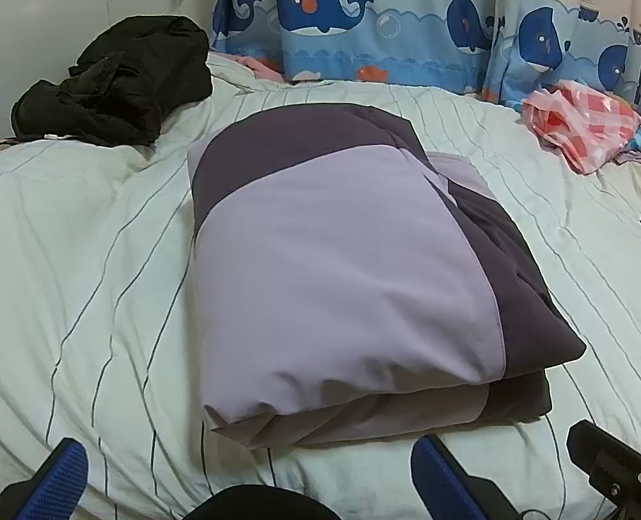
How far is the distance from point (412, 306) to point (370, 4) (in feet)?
3.740

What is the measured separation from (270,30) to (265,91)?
0.830ft

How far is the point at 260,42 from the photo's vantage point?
112.0cm

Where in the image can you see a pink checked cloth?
(580, 128)

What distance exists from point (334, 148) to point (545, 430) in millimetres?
287

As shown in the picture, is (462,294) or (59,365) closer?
(462,294)

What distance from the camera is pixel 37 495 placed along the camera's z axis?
6.0 centimetres

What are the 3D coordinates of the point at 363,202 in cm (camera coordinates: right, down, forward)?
(2.9, -3.9, 26.5)

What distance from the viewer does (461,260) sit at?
0.232m

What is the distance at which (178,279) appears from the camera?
1.311ft

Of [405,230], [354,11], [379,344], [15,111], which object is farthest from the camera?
[354,11]

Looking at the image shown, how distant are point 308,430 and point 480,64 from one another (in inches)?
52.22

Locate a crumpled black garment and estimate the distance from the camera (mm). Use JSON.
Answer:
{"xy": [119, 83], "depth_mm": 618}

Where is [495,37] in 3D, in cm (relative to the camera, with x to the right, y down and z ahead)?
(57.2, -71.3, 100.1)

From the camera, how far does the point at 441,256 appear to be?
0.766 ft

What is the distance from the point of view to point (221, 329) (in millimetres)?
216

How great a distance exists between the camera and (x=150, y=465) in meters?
0.235

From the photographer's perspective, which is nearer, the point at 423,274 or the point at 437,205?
the point at 423,274

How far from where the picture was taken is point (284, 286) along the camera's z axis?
22.1 cm

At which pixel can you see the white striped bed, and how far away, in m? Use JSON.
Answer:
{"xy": [4, 287], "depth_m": 0.294}
